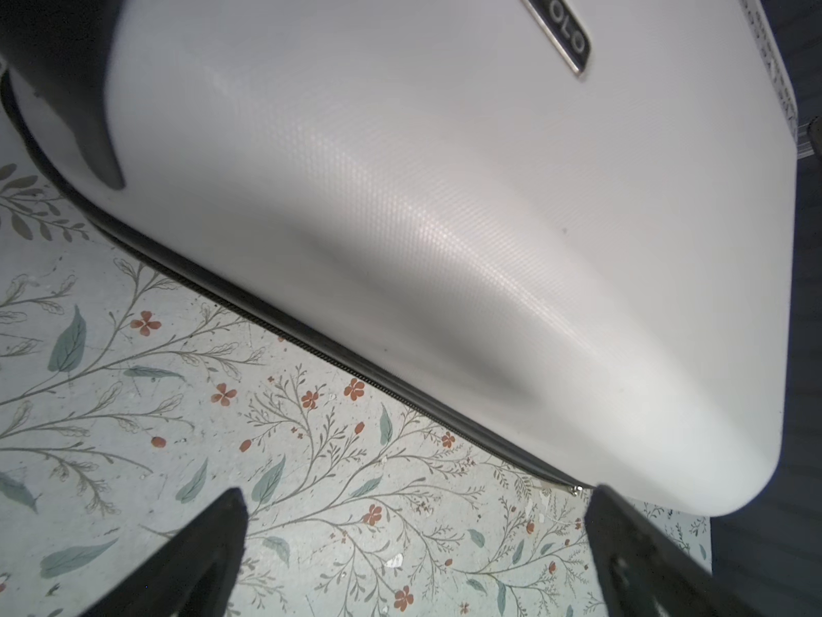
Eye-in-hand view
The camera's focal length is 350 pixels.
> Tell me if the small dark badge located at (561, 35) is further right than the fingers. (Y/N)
Y
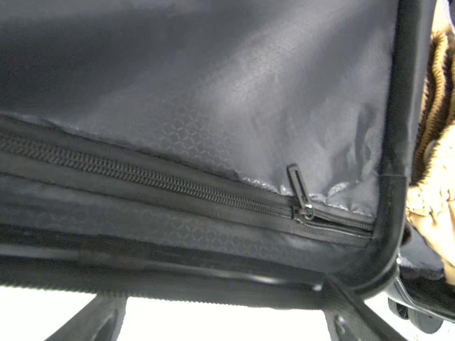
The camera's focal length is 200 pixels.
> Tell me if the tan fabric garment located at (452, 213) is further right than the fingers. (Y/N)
Y
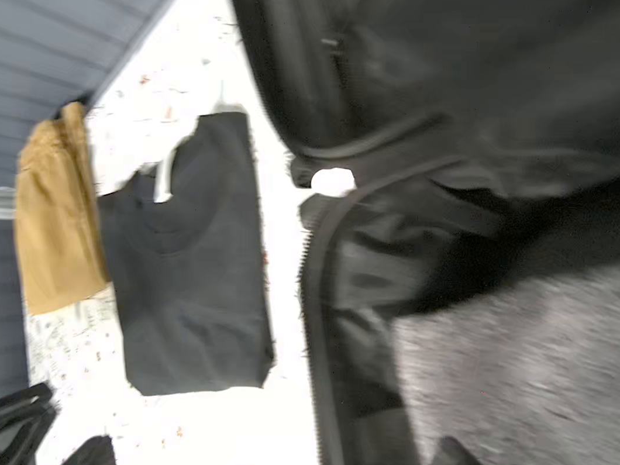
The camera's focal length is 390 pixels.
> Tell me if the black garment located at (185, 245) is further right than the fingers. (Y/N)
N
